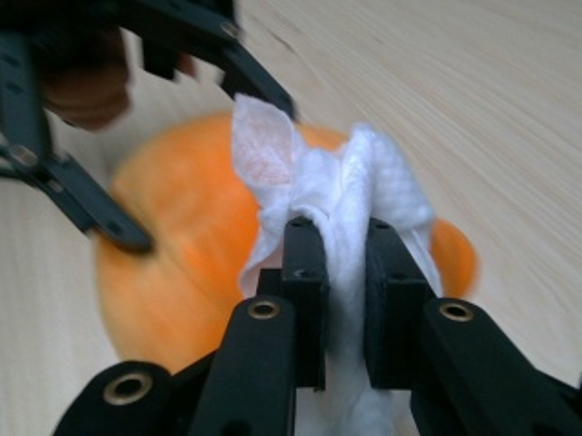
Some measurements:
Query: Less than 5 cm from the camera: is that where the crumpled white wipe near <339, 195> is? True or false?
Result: False
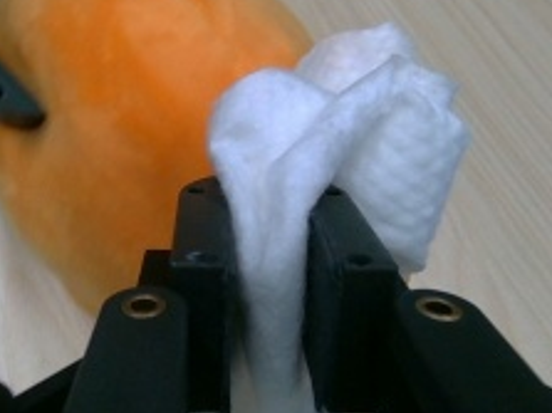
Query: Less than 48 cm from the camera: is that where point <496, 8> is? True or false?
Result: True
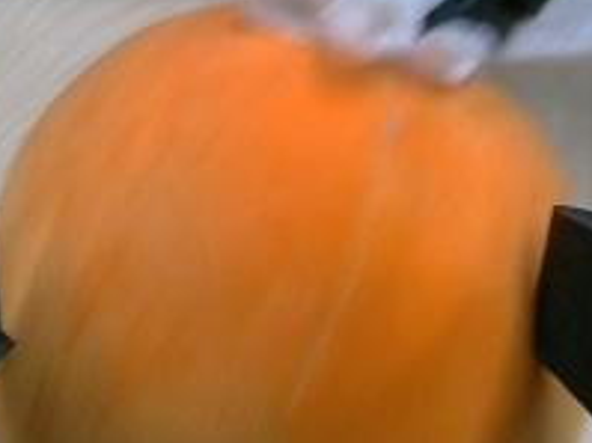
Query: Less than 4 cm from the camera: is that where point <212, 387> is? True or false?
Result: False
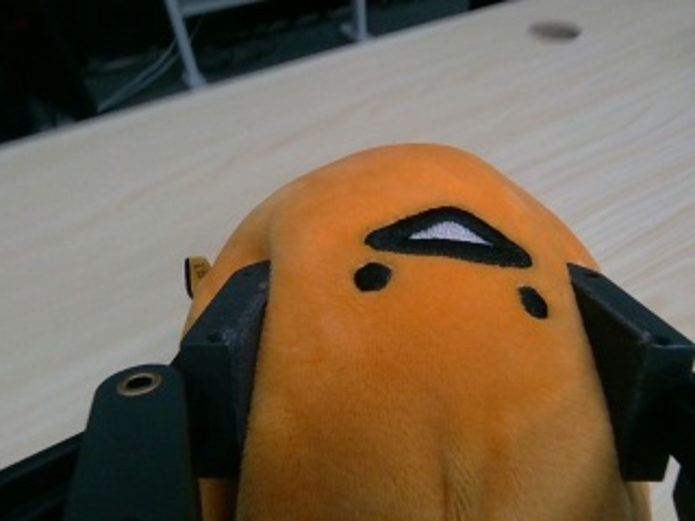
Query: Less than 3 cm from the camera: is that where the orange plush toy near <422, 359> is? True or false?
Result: False
